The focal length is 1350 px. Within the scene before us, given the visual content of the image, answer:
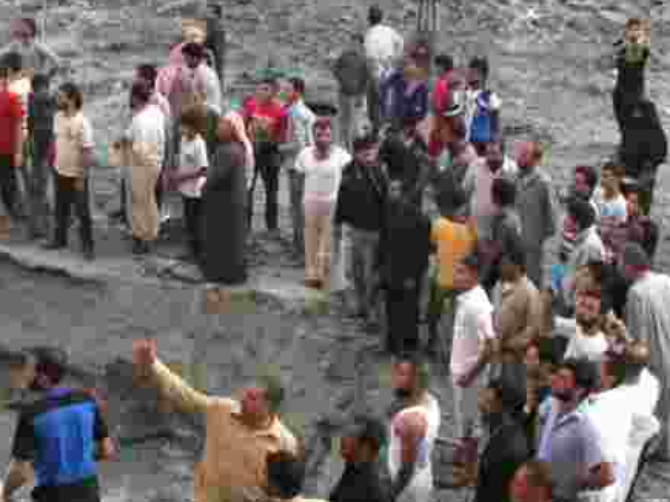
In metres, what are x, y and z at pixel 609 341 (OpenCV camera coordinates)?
(1.41, 0.47, 7.21)

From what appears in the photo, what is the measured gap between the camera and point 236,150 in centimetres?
951

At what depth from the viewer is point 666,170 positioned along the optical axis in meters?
13.1

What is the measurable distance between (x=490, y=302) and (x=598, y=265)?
90 cm

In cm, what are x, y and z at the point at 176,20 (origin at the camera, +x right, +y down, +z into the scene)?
(-210, -304, 1780)

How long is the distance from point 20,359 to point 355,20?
27.8ft

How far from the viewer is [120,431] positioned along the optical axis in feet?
34.1

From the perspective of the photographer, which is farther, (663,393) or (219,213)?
(219,213)

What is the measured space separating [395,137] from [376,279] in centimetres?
103

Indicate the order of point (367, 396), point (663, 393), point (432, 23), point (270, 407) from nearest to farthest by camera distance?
point (270, 407) → point (663, 393) → point (367, 396) → point (432, 23)

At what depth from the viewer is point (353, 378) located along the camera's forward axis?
9776 millimetres

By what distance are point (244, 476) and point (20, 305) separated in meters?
4.86

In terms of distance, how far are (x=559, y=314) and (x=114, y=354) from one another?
3.54 metres

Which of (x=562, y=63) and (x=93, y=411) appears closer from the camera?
(x=93, y=411)

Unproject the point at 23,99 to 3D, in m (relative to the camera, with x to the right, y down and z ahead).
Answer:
(-2.43, -1.19, 10.42)

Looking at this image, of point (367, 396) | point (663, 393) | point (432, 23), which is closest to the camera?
point (663, 393)

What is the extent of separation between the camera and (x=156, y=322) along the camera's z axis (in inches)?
410

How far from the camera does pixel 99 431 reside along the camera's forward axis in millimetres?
6526

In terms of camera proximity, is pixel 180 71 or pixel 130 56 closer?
pixel 180 71

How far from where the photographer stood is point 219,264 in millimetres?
10197

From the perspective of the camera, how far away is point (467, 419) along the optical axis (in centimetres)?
858

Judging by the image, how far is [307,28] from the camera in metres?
17.5

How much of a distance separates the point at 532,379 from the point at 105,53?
415 inches
